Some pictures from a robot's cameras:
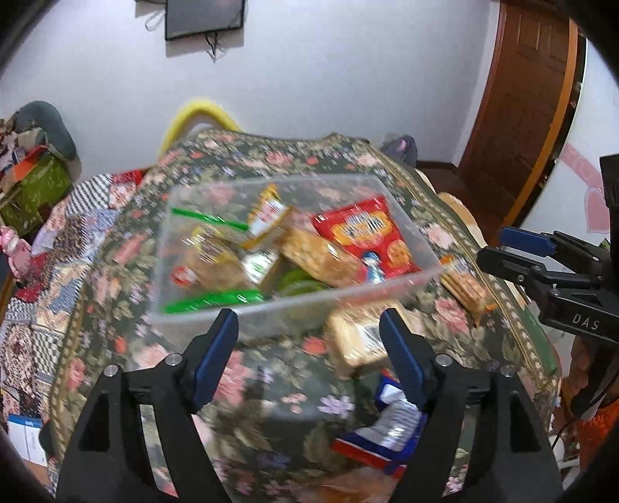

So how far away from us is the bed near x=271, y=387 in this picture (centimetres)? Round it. Roughly 18 cm
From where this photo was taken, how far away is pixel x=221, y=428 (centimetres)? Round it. Roughly 15 cm
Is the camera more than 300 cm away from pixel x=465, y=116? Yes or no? No
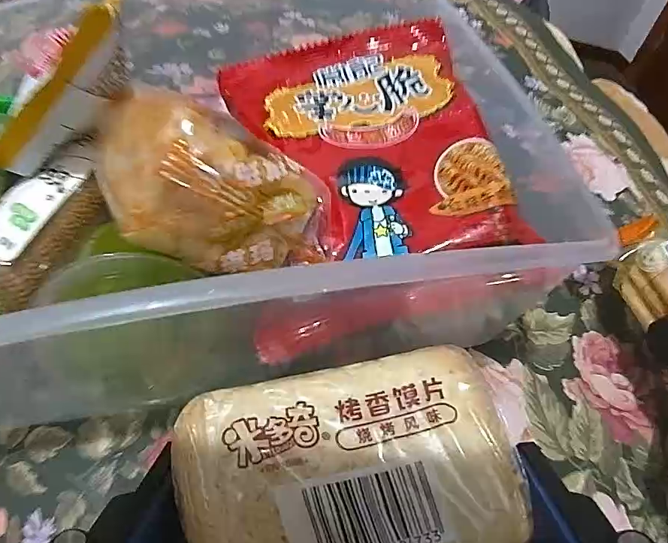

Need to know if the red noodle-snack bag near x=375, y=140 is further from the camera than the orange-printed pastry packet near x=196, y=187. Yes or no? Yes
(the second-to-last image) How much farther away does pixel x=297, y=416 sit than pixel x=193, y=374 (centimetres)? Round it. Roughly 10 cm
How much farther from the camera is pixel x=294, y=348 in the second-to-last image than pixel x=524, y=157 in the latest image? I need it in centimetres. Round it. 7 cm
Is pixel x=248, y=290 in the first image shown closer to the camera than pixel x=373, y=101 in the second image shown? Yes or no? No
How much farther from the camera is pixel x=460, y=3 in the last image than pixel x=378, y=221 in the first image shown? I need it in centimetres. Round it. 12 cm
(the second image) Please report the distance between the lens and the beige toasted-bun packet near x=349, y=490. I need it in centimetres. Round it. Roughly 9 cm
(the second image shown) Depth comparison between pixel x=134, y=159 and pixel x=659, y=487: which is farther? Pixel x=659, y=487
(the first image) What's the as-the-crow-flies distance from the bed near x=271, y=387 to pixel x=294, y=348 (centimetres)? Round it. Roughly 4 cm
